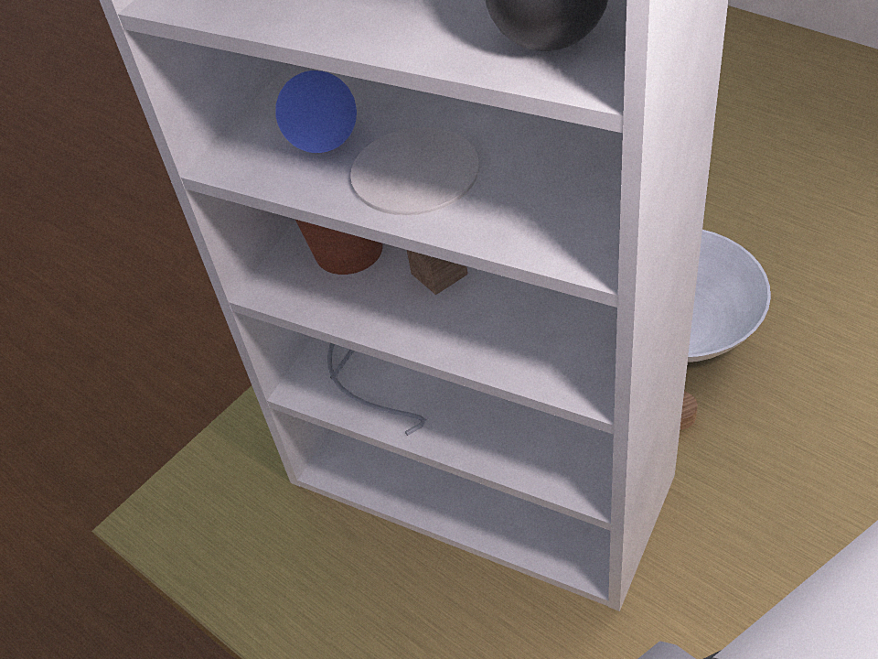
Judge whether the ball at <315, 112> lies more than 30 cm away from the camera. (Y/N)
Y.
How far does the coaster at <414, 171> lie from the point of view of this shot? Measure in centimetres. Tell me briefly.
The distance from the camera to the coaster at <414, 171> is 70.2 cm.
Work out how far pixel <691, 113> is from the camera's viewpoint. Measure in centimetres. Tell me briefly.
The distance from the camera to pixel <691, 113> is 60.6 cm.
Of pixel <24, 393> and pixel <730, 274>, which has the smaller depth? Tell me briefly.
Between pixel <24, 393> and pixel <730, 274>, the one that comes first in depth is pixel <730, 274>.
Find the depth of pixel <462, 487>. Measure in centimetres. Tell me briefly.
Pixel <462, 487> appears at a camera distance of 99.9 cm.
